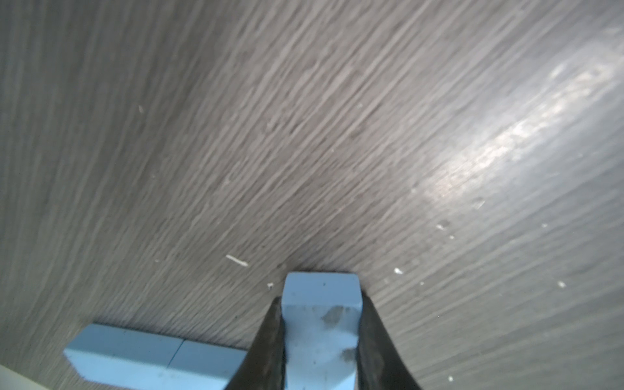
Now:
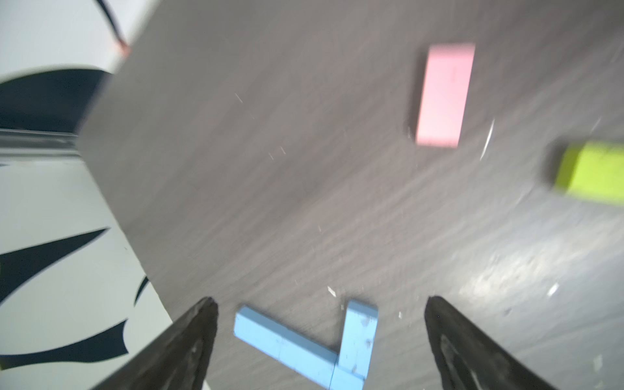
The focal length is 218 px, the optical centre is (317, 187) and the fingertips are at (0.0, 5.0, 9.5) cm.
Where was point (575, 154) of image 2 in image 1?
out of view
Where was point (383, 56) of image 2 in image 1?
out of view
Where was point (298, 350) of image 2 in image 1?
[206, 380]
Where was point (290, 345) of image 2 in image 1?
[187, 377]
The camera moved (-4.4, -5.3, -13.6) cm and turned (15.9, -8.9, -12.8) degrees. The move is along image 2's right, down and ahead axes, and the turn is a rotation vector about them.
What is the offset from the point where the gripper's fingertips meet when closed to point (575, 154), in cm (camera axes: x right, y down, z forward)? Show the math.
In image 1: out of view, so can't triangulate
Estimated depth ≈ 14.3 cm
Right of the camera ≈ 17.0 cm
Down from the camera ≈ -2.0 cm
Offset = (right, down, depth) - fingertips = (17.0, -2.0, 14.3) - (0.0, 5.0, 9.5) = (17.0, -7.0, 4.8) cm
Between the fingers? no
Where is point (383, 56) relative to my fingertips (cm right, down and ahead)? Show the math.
In image 1: out of view, so can't triangulate
Estimated depth ≈ 18.6 cm
Right of the camera ≈ 5.7 cm
Down from the camera ≈ -10.5 cm
Offset = (right, down, depth) - fingertips = (5.7, -10.5, 18.6) - (0.0, 5.0, 9.5) = (5.7, -15.5, 9.1) cm
Between the fingers? no
